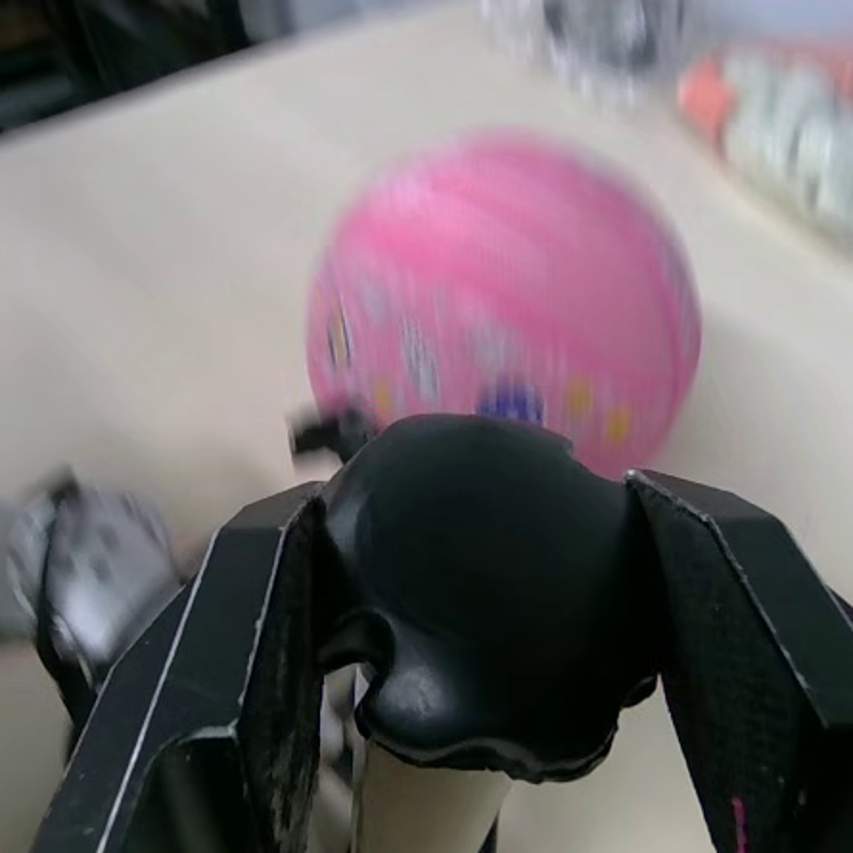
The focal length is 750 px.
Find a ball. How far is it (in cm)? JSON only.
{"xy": [501, 278], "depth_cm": 28.7}
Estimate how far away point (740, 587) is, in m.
0.065
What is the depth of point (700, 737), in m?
0.073
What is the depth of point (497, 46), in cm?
77.3
